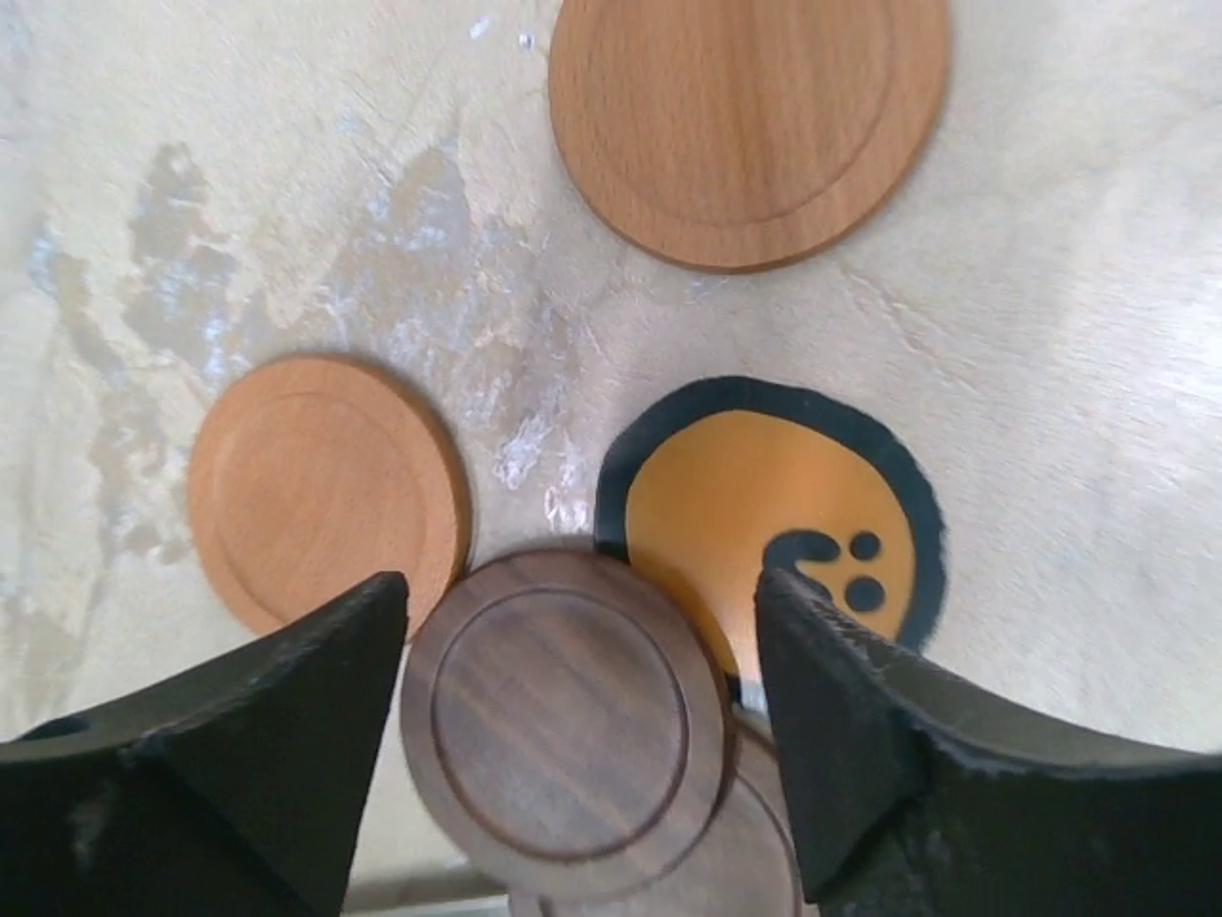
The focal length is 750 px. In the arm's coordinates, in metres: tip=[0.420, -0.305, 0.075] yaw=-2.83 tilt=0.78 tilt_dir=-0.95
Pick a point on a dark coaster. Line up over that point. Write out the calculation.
Dark coaster: at (564, 719)
Where the gripper would land: (640, 543)
Offset right in the picture ≈ -0.021 m
Offset up in the picture ≈ -0.050 m
Picture right, in the arm's axes = (cos(yaw), sin(yaw)) = (cos(-2.83), sin(-2.83)) = (-0.952, -0.307)
Picture up, in the arm's axes = (-sin(yaw), cos(yaw)) = (0.307, -0.952)
Move = offset right · picture right + offset up · picture up = -0.021 · (-0.952, -0.307) + (-0.050) · (0.307, -0.952) = (0.005, 0.054) m
New position = tip + move = (0.420, -0.305) + (0.005, 0.054) = (0.425, -0.251) m
Length of the move = √(0.005² + 0.054²) = 0.054 m
Lined up to begin with (within 0.02 m)? 0.054 ≥ 0.02, so no
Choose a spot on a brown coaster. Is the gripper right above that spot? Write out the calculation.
Brown coaster: at (745, 851)
Where the gripper would land: (640, 543)
Offset right in the picture ≈ 0.028 m
Offset up in the picture ≈ -0.085 m
Picture right, in the arm's axes = (cos(yaw), sin(yaw)) = (cos(-2.83), sin(-2.83)) = (-0.952, -0.307)
Picture up, in the arm's axes = (-sin(yaw), cos(yaw)) = (0.307, -0.952)
Move = offset right · picture right + offset up · picture up = 0.028 · (-0.952, -0.307) + (-0.085) · (0.307, -0.952) = (-0.053, 0.072) m
New position = tip + move = (0.420, -0.305) + (-0.053, 0.072) = (0.367, -0.233) m
Length of the move = √((-0.053)² + 0.072²) = 0.089 m
Lined up (within 0.02 m)? 0.089 ≥ 0.02, so no
